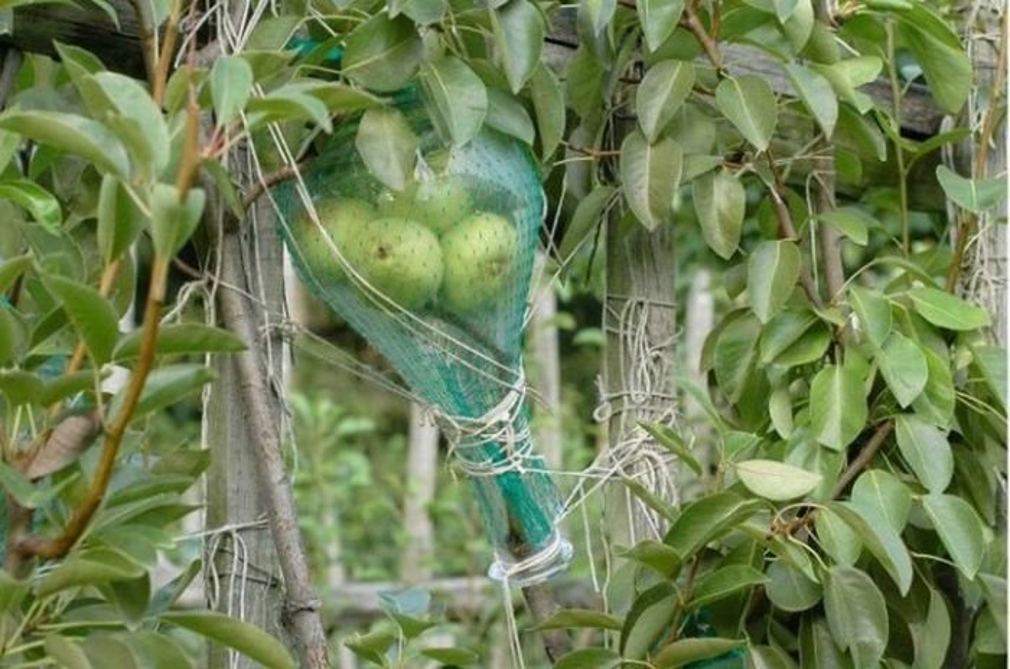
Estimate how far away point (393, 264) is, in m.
2.523
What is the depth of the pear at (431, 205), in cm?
252.8
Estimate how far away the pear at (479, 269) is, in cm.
253.4
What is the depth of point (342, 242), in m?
2.540
